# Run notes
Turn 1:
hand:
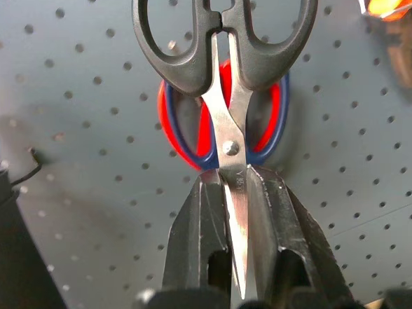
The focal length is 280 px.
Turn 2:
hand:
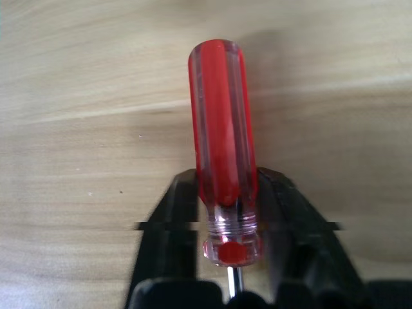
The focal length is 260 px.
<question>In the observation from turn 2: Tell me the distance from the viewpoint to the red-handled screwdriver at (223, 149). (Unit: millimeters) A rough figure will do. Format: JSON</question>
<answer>{"result_mm": 101}</answer>
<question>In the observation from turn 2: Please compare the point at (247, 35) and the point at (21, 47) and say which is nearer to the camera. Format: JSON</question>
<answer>{"result": "point at (247, 35)"}</answer>
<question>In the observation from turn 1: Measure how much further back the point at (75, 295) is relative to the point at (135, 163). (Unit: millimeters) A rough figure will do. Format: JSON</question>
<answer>{"result_mm": 46}</answer>
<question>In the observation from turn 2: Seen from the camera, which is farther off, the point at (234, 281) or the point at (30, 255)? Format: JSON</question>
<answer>{"result": "point at (30, 255)"}</answer>
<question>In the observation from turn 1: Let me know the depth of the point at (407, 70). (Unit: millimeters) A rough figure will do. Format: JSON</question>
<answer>{"result_mm": 202}</answer>
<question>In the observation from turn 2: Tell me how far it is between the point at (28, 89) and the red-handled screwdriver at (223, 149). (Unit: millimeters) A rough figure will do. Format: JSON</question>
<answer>{"result_mm": 125}</answer>
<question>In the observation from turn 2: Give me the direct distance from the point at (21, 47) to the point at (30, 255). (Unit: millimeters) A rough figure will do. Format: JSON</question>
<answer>{"result_mm": 121}</answer>
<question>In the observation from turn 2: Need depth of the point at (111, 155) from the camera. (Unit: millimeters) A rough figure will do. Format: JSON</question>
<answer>{"result_mm": 132}</answer>
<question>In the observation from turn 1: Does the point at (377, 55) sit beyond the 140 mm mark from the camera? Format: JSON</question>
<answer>{"result": true}</answer>
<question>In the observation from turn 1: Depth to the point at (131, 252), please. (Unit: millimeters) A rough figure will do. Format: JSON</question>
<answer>{"result_mm": 250}</answer>
